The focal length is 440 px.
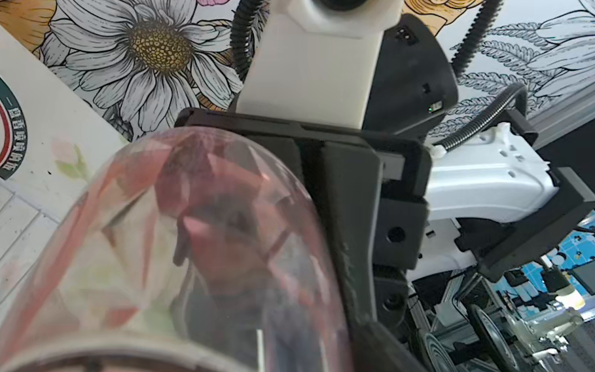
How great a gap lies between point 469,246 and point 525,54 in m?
0.412

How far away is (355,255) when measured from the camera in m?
0.133

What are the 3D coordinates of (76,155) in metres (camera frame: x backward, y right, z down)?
(-0.557, -0.301, -0.035)

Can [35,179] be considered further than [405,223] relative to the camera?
Yes

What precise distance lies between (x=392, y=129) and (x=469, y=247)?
275 millimetres

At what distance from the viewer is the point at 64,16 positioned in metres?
0.604

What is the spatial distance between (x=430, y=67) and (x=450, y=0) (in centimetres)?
51.8

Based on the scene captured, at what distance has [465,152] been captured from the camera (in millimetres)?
425

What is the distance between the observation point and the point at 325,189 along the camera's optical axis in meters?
0.150

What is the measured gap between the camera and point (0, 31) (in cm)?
52.5

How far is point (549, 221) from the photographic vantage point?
452 mm

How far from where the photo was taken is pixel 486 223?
1.572 ft

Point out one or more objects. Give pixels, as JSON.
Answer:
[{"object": "pink cup", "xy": [164, 336]}]

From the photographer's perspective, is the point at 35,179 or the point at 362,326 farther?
the point at 35,179

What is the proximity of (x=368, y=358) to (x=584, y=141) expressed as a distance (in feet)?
2.923

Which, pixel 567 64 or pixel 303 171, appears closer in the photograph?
pixel 303 171

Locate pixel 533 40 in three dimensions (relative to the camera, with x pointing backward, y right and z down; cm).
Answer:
(-76.1, 34.4, -21.4)

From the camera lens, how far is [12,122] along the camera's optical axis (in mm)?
434
